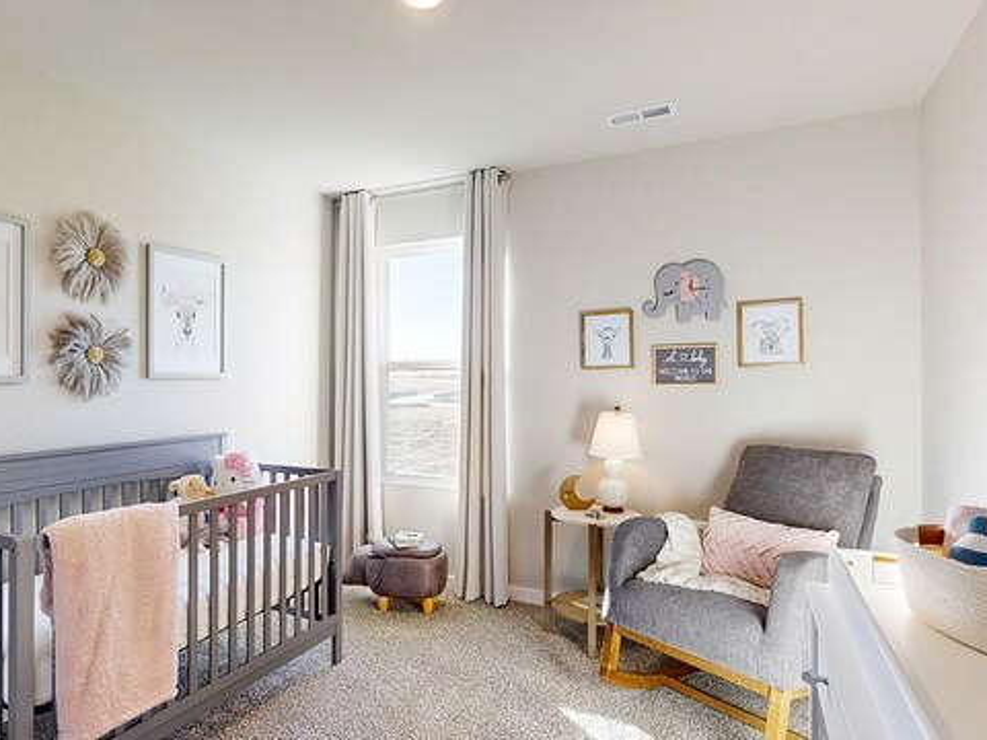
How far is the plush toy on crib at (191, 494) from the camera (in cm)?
273.2
